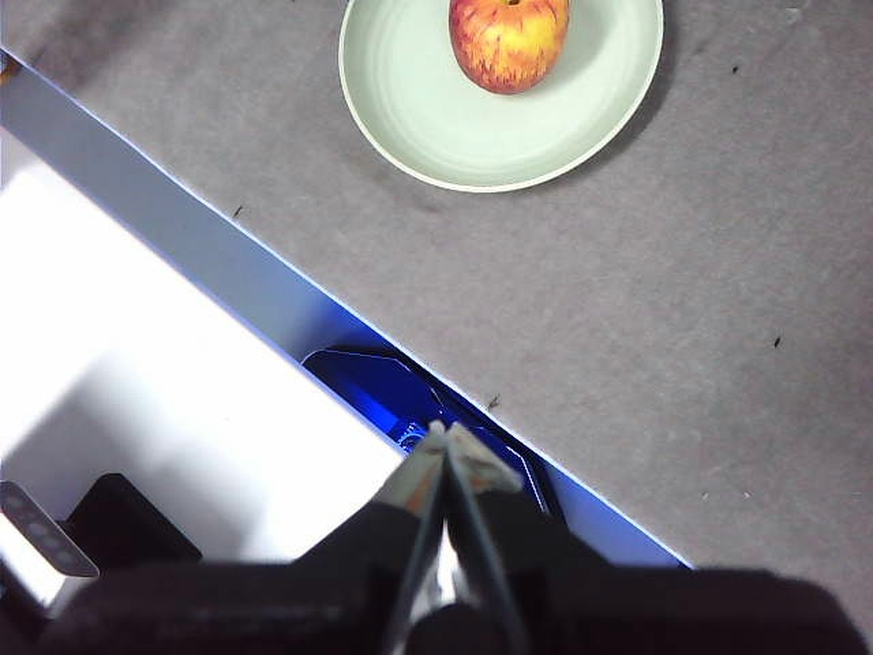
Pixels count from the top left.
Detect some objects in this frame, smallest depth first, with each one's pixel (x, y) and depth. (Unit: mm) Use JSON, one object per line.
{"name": "red yellow apple", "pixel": [505, 47], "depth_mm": 337}
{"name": "light green plate", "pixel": [404, 86], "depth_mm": 414}
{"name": "blue plastic object", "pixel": [400, 399], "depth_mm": 1018}

